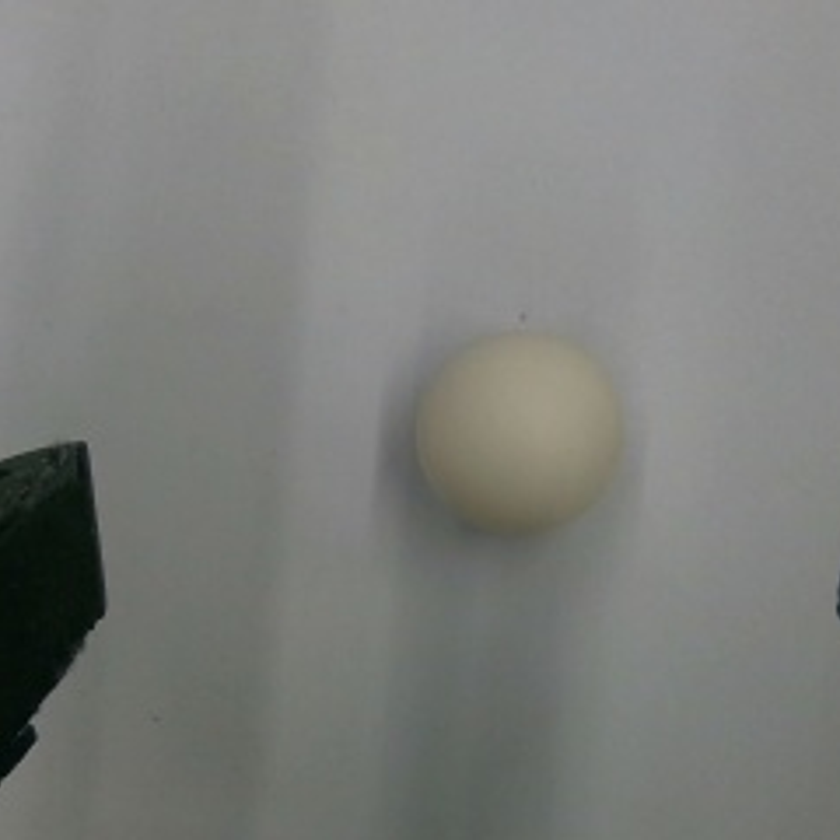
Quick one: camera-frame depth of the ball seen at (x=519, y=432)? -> 13.6 centimetres
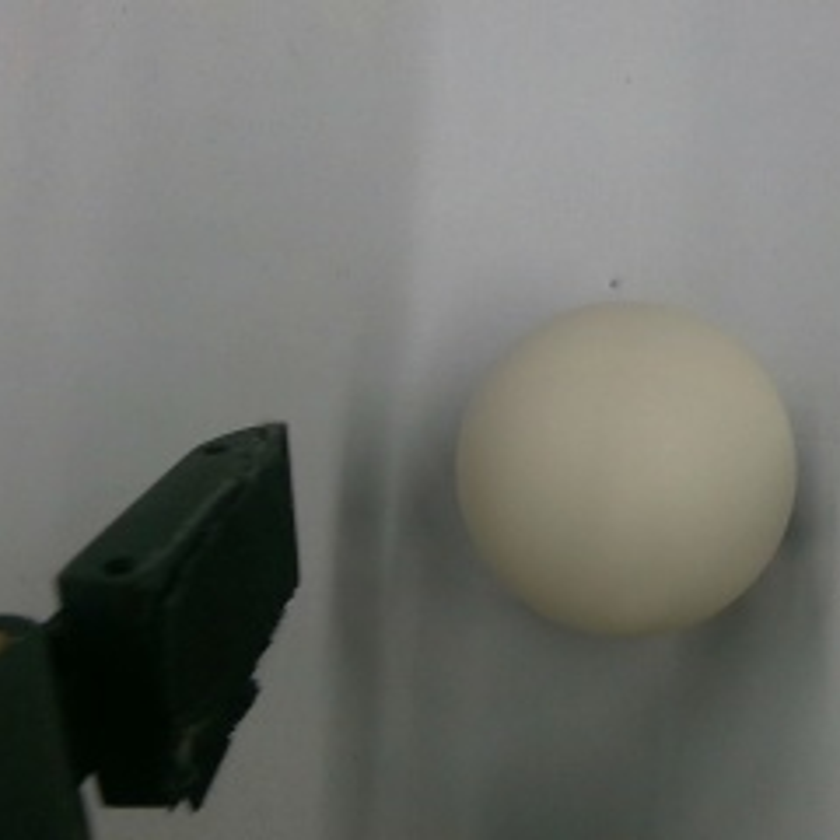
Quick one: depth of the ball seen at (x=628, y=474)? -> 7.8 centimetres
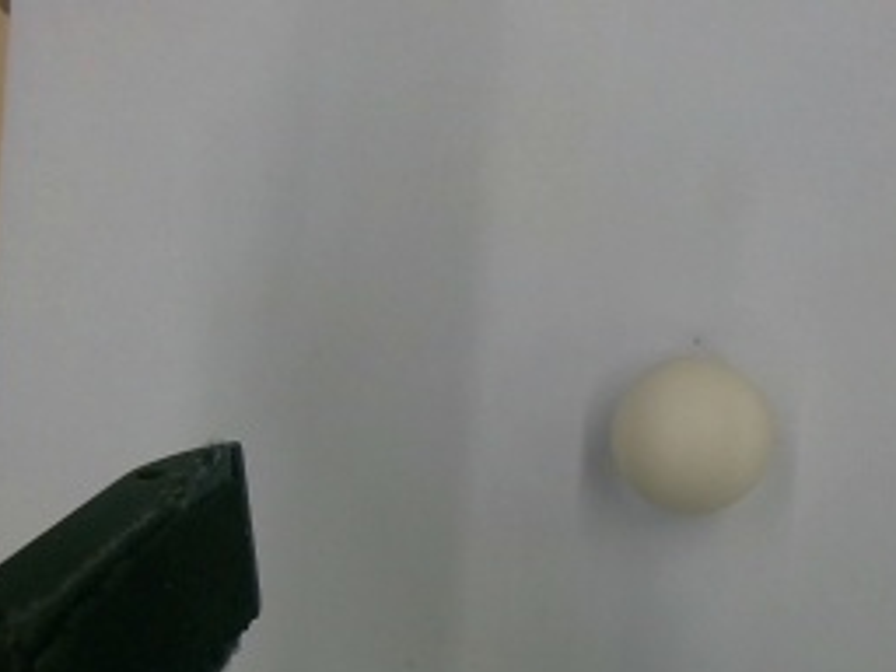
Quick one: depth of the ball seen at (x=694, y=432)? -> 17.8 centimetres
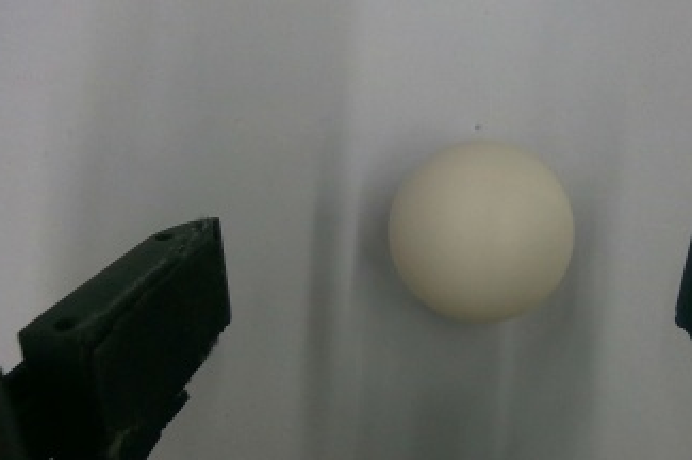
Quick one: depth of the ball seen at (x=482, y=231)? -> 8.8 centimetres
